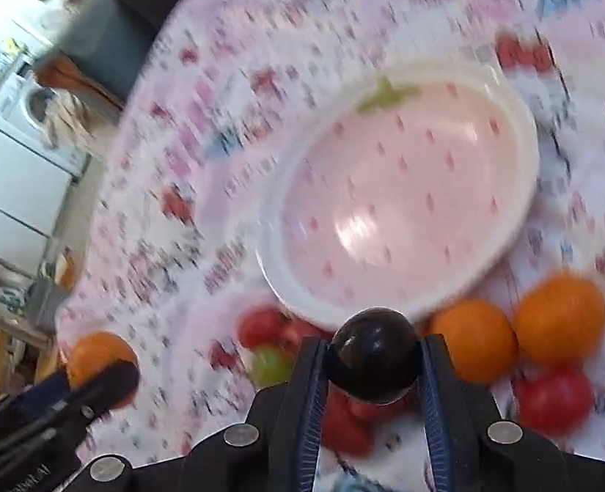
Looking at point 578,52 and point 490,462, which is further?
point 578,52

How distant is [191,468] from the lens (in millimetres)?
69

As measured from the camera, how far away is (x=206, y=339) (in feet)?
1.05

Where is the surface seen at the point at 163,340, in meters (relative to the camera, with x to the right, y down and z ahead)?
(-0.114, 0.075, 0.348)

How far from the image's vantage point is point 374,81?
12.66 inches

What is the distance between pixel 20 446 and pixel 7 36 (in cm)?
326.8

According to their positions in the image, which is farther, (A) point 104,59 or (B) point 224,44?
(A) point 104,59

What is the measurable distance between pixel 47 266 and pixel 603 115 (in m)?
2.62

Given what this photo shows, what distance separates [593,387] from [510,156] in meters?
0.14

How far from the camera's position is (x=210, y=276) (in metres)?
0.37

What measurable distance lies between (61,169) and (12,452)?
9.378ft

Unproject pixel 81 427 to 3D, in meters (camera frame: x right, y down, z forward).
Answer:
(-0.102, 0.081, 0.175)

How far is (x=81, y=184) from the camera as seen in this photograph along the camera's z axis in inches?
99.38

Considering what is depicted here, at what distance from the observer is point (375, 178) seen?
1.025ft

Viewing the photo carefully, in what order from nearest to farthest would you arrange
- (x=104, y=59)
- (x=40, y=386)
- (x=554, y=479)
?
(x=554, y=479), (x=40, y=386), (x=104, y=59)

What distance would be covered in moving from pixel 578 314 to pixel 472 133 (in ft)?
0.50

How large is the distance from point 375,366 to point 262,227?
21.9cm

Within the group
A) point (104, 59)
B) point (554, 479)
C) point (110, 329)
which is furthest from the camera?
point (104, 59)

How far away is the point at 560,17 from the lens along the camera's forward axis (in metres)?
0.24

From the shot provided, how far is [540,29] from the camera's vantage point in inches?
9.51

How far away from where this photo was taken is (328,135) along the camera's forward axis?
0.34 metres

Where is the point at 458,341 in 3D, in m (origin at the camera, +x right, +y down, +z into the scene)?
(0.067, 0.042, 0.186)

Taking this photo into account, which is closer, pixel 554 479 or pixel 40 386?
pixel 554 479
